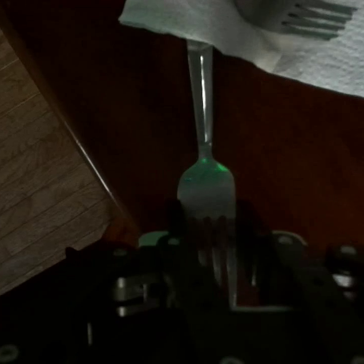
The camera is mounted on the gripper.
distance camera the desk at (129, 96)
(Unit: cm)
21.9 centimetres
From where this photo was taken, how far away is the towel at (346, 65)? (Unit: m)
0.222 metres
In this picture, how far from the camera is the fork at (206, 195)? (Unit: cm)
17.8 centimetres
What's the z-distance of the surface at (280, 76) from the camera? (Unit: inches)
8.7 inches
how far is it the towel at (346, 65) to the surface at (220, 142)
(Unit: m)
0.082 metres
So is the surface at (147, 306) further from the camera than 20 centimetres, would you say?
no
